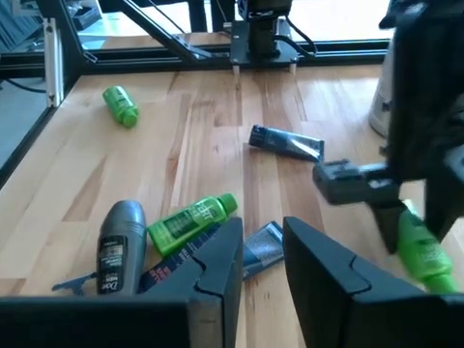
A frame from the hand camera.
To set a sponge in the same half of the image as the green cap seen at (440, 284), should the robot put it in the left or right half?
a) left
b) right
b)
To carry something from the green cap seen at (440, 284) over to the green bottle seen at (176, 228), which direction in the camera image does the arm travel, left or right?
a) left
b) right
a)
